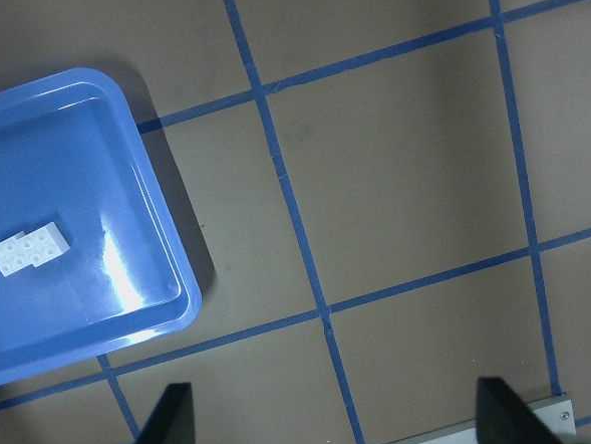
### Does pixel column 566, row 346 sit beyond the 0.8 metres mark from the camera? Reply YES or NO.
NO.

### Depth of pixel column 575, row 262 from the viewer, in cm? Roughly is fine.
It's roughly 51 centimetres from the lens.

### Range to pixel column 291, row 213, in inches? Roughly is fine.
Its depth is about 19 inches.

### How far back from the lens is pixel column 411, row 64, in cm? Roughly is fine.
It's about 45 centimetres away.

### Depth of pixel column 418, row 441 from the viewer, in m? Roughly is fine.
Somewhere near 0.55 metres.

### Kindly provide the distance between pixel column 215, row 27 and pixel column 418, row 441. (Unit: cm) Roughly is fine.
Around 51 centimetres.

